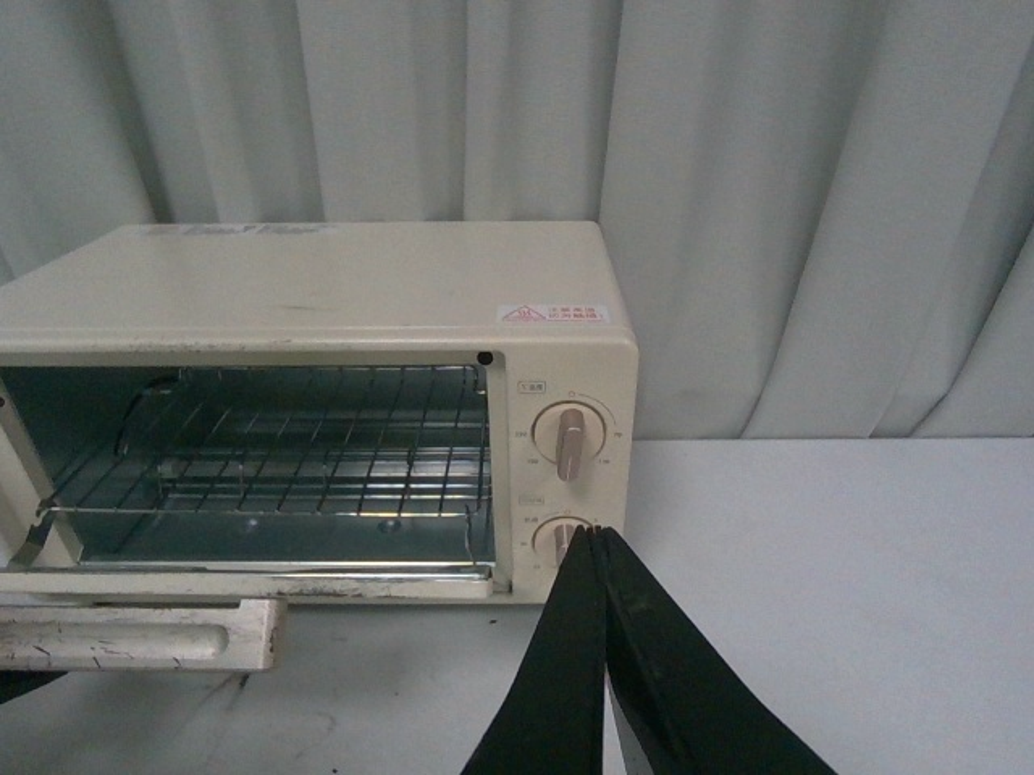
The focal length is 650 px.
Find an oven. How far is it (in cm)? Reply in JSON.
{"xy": [260, 418], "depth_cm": 51.4}
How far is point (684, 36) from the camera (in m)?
0.391
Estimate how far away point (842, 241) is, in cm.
45.8
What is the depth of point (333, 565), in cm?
38.1
